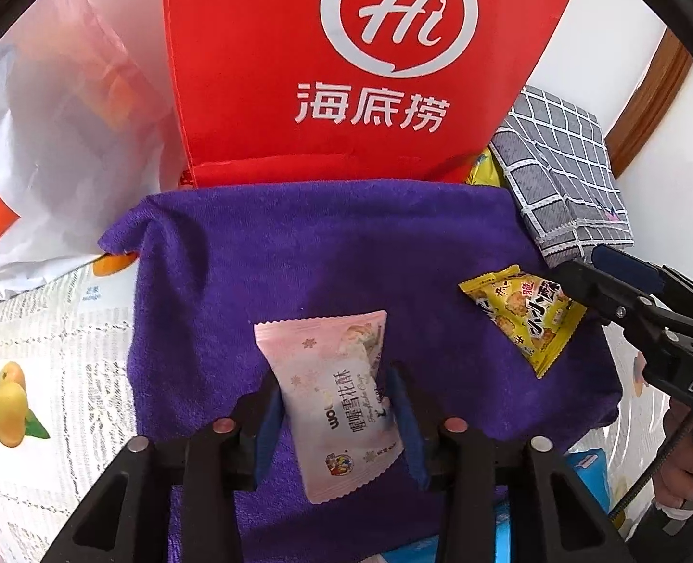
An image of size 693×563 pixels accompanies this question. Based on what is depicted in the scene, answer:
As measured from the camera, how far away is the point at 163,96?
0.148 m

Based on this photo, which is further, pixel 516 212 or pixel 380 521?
pixel 516 212

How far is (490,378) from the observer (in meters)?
0.174

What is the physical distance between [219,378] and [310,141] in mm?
148

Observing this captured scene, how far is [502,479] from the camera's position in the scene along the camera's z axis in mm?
59

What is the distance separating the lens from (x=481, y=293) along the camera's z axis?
19.2 centimetres

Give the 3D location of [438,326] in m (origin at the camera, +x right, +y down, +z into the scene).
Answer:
(0.060, 0.029, 0.186)

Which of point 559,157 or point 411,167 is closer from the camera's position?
point 411,167

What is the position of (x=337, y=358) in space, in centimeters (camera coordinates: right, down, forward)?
(-0.3, 2.7, 10.0)

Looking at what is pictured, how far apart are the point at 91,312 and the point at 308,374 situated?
0.164 meters

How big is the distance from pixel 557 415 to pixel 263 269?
23.8 cm

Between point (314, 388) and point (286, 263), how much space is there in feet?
0.343

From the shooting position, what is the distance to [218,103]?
0.411 feet

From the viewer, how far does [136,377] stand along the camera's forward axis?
4.26 inches

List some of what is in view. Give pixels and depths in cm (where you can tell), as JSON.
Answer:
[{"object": "red bag", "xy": [344, 79], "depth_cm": 13.2}, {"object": "pink packet", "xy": [325, 354], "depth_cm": 10.0}, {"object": "fruit-print cover", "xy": [56, 369]}, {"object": "purple towel", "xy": [296, 258], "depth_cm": 19.0}]

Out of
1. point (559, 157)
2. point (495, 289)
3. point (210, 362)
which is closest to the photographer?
point (210, 362)

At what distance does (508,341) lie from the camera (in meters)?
0.192

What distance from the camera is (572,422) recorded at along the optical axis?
0.159 meters
